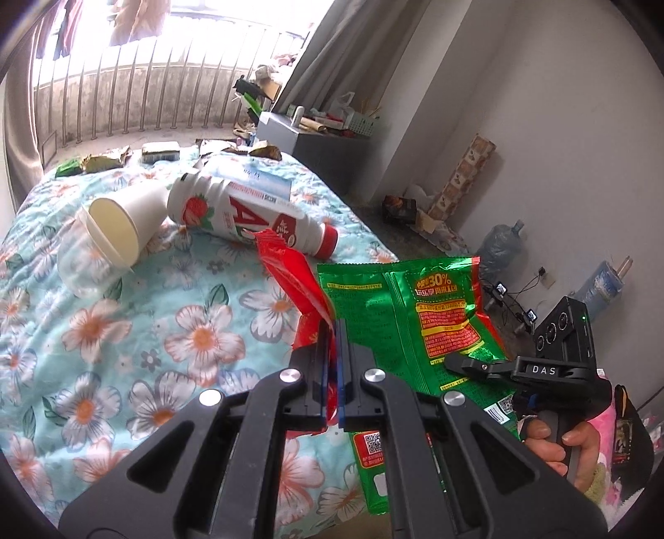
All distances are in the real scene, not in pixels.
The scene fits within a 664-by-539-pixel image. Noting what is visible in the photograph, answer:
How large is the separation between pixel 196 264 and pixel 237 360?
0.11 meters

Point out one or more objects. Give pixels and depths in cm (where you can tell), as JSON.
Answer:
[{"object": "clear plastic cup", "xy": [79, 261]}, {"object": "white strawberry-print drink bottle", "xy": [232, 207], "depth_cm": 24.0}, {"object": "white paper cup", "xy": [124, 219], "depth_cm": 15.6}, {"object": "crumpled red foil wrapper", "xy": [291, 282], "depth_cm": 11.1}, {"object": "green snack bag", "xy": [419, 315]}, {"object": "flowered turquoise quilt", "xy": [137, 332], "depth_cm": 15.3}]

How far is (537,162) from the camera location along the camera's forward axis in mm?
1232

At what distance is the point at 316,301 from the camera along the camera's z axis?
0.11m

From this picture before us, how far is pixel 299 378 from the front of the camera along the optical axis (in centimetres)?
7.6

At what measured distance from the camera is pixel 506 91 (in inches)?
47.13

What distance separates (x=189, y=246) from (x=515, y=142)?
1970 mm

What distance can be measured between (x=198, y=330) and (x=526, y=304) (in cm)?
204.7

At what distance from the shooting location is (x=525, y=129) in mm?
1215

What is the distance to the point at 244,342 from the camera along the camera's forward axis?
190 millimetres

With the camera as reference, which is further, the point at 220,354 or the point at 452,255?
the point at 452,255

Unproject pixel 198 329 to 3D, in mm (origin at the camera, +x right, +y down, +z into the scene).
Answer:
(-109, 53, 181)

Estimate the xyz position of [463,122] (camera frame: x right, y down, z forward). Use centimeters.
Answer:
(97.7, -106.4, 151.7)

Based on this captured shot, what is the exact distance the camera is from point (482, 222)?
1644mm

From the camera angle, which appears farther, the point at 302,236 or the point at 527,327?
the point at 527,327

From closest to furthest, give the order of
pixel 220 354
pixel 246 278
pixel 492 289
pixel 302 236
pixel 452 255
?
pixel 220 354, pixel 246 278, pixel 302 236, pixel 492 289, pixel 452 255

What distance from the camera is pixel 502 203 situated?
150.2 cm

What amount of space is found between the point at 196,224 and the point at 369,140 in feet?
4.65
